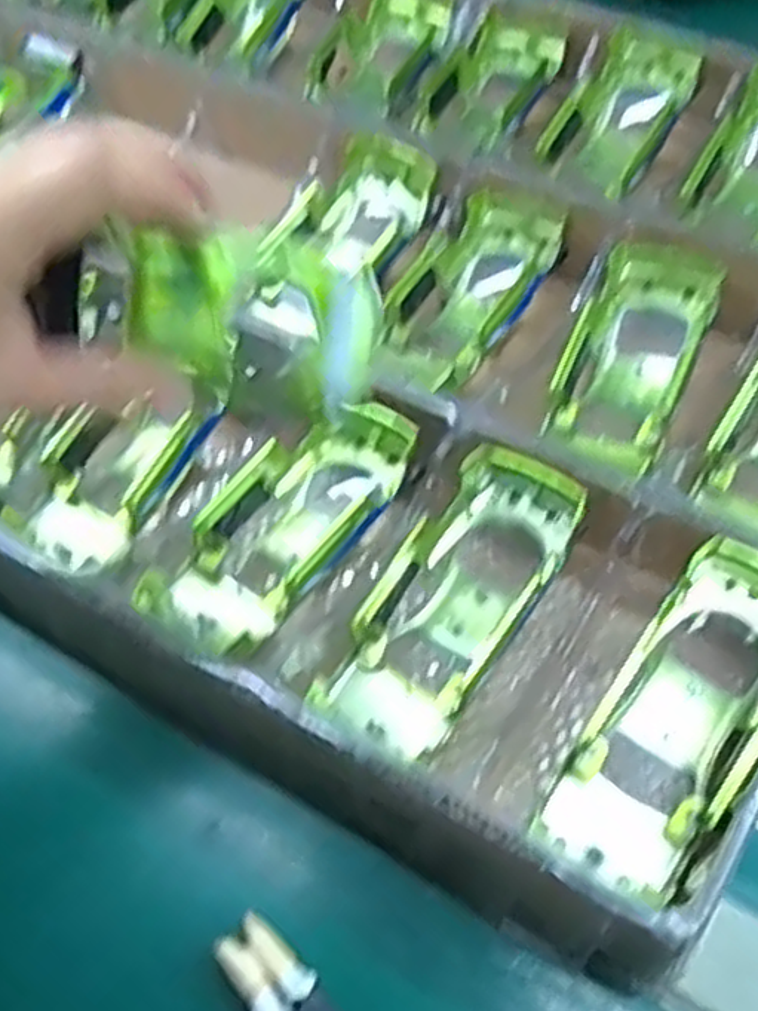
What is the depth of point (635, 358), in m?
0.43
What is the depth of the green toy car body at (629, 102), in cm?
53.1
